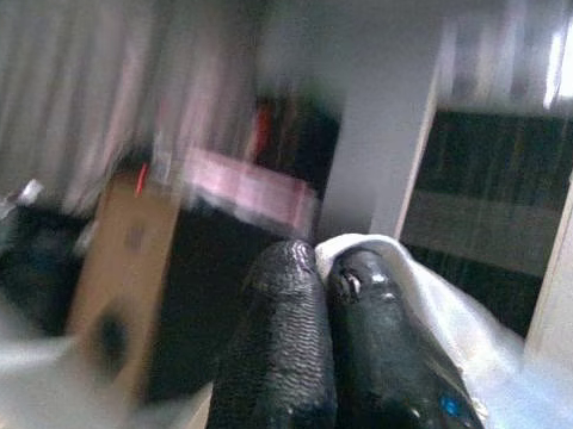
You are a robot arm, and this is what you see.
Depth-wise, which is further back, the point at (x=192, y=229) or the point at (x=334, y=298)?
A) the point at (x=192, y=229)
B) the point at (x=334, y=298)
A
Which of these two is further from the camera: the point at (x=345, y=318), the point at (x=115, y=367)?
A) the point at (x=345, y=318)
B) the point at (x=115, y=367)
B
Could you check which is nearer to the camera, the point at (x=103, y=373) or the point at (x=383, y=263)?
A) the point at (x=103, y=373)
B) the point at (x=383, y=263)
B
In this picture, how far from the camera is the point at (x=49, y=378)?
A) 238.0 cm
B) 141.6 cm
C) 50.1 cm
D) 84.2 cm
D
